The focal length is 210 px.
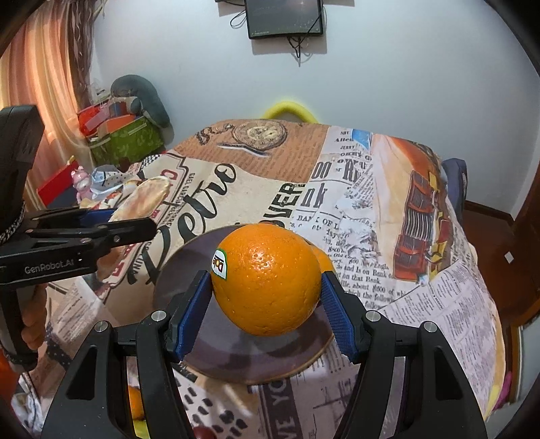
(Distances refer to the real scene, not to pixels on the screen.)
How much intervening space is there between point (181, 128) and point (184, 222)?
135.4cm

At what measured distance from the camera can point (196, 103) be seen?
1194 mm

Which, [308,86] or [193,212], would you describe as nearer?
[193,212]

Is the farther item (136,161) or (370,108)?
(136,161)

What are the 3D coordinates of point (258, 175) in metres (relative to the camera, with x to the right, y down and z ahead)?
(-0.011, -0.092, 0.387)

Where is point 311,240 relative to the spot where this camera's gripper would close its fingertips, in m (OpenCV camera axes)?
(0.061, -0.015, 0.139)

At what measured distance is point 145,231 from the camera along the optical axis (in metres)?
0.14

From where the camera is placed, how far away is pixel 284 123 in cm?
49.8

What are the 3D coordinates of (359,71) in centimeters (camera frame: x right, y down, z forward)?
(50.9, -80.7, 80.4)

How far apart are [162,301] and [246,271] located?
0.14 meters

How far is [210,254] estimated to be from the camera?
0.25m

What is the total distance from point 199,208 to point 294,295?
26.6 cm

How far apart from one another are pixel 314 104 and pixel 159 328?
123.9cm

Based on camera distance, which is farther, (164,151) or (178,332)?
(164,151)

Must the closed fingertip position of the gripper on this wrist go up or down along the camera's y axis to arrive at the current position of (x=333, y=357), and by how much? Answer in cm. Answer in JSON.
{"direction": "down", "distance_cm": 8.5}

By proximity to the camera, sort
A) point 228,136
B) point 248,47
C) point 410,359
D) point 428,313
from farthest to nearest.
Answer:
point 248,47
point 228,136
point 428,313
point 410,359

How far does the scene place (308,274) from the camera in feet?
0.32

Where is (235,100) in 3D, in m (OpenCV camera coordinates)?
(-0.178, -0.766, 1.127)

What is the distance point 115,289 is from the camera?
0.22 m

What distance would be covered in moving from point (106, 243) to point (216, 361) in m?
0.13

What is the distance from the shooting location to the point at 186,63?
994mm

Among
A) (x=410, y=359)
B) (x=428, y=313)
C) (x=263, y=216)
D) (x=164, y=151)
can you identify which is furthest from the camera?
(x=164, y=151)

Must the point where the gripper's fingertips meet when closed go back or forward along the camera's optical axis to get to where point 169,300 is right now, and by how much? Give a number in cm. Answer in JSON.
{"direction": "forward", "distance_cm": 5.9}

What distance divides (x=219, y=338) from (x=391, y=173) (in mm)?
366

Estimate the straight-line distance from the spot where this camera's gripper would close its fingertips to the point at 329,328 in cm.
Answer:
9.3

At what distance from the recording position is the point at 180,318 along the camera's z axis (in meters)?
0.07

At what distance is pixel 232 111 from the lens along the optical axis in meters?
1.19
